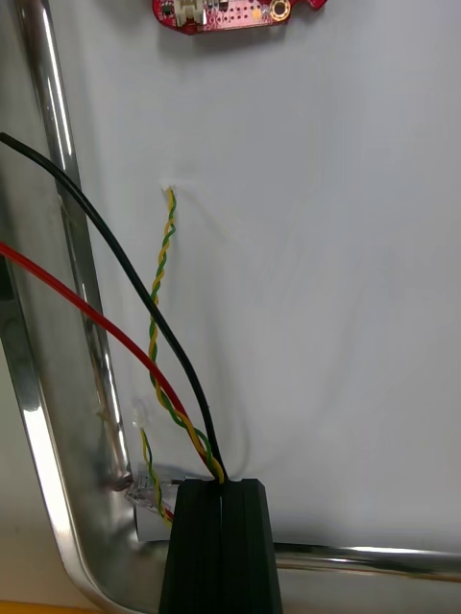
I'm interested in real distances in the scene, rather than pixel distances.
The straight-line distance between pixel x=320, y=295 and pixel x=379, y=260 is 2 centimeters.
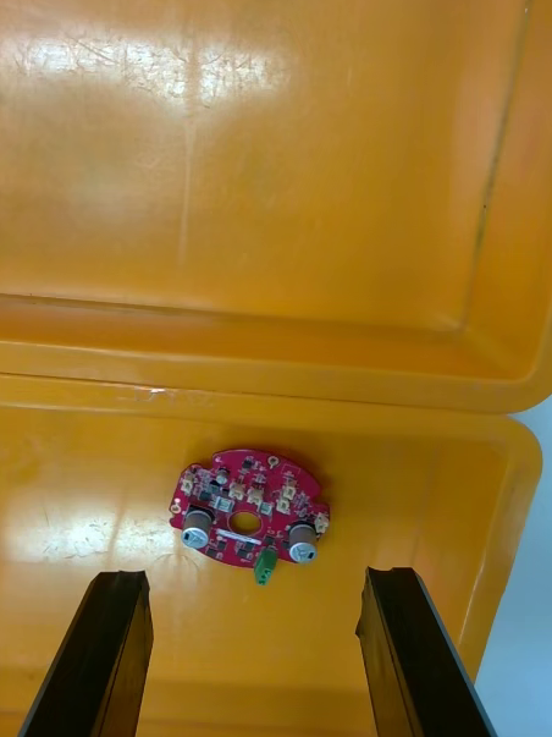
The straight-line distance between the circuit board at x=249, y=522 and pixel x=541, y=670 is 24 centimeters.
